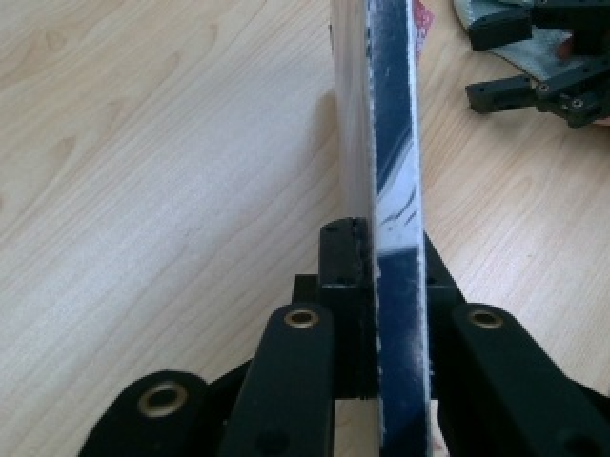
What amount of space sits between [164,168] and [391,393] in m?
0.219

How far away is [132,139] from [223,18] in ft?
0.348

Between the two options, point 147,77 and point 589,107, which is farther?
point 147,77

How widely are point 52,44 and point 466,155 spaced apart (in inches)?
10.76

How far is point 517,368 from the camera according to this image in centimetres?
5.9

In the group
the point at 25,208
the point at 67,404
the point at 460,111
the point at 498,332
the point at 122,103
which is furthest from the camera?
the point at 460,111

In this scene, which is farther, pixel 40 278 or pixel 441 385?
pixel 40 278

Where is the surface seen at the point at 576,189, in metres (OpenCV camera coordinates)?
(0.186, -0.027, 0.272)

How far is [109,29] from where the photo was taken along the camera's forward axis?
273 mm

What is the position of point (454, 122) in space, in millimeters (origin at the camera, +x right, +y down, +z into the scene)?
(103, -72, 277)

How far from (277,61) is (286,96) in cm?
2.7

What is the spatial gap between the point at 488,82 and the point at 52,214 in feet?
0.891

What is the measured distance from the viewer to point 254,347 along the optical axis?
0.748ft

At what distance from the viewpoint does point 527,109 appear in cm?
28.6

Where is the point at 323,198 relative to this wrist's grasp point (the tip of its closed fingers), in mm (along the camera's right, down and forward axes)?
(-5, -26, 142)

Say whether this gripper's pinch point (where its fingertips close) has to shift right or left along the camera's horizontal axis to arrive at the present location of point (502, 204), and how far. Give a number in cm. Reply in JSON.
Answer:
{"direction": "right", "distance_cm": 11.3}

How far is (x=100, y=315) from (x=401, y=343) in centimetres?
20.5

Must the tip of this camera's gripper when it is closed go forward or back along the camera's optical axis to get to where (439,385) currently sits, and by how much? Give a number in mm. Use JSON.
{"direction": "back", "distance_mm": 37}

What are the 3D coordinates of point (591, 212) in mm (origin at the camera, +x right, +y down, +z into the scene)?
(194, -11, 268)

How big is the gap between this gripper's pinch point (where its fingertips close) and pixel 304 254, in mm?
133

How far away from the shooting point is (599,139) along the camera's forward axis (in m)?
0.284

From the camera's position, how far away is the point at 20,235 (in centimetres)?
23.3

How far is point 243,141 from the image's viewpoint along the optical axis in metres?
0.260

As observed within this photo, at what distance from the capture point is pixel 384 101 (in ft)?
0.211

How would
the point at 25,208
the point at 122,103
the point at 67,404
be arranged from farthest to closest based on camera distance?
the point at 122,103 > the point at 25,208 > the point at 67,404

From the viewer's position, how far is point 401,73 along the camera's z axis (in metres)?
0.064
